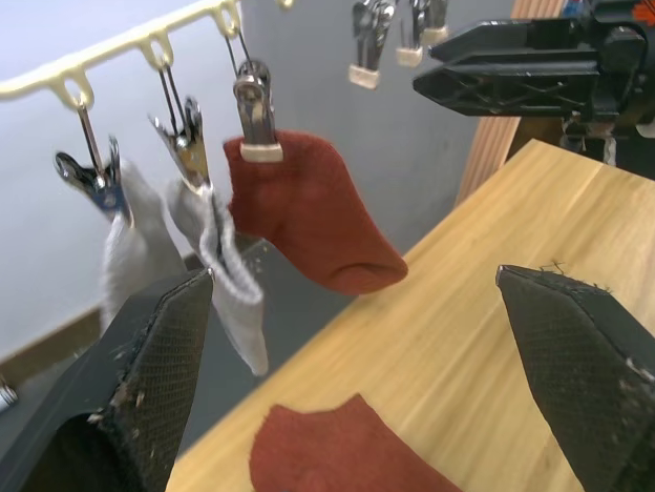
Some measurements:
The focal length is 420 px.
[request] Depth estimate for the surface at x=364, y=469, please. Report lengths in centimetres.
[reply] Somewhere near 27.8cm.
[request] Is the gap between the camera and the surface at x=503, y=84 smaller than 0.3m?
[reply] Yes.
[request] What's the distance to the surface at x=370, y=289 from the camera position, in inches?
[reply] 14.1in from the camera.
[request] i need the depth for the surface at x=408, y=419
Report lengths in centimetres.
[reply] I'd say 30.3cm.
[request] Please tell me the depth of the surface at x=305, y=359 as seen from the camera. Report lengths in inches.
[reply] The camera is 13.3in from the surface at x=305, y=359.
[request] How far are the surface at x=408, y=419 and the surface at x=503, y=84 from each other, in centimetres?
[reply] Estimated: 23.4cm.
